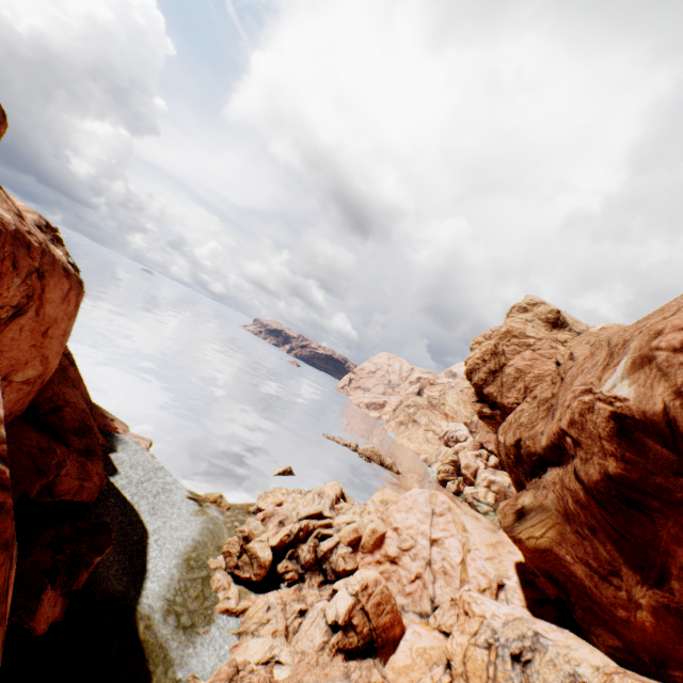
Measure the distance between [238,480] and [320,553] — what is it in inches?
583

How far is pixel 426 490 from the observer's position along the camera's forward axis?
25.1 metres

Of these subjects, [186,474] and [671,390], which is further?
[186,474]

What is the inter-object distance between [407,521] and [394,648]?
7.20 m

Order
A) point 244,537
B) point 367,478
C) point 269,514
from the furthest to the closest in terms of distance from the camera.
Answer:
point 367,478 → point 269,514 → point 244,537

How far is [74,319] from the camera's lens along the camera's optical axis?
2197 cm

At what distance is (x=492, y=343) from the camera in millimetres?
54562

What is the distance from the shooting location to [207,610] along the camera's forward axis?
18766 mm

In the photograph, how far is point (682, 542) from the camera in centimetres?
1092

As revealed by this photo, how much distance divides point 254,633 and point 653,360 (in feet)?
73.6

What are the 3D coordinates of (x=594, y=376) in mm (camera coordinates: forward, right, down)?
(13781, 10228, 1400)

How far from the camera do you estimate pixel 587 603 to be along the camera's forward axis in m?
13.7

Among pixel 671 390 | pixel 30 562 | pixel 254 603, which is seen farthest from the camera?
pixel 254 603

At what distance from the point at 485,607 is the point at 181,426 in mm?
36642

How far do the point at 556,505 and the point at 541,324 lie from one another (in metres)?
52.4

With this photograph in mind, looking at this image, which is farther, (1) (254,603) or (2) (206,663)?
(1) (254,603)

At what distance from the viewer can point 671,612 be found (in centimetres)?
1131

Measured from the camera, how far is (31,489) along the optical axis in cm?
1695

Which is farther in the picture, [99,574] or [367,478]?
[367,478]

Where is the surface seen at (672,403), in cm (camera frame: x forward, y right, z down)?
(1055, 1023, 193)

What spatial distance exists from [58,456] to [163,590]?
933 centimetres

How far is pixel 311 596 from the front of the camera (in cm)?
2192

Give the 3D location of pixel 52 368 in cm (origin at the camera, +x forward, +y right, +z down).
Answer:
(2053, -1736, 164)
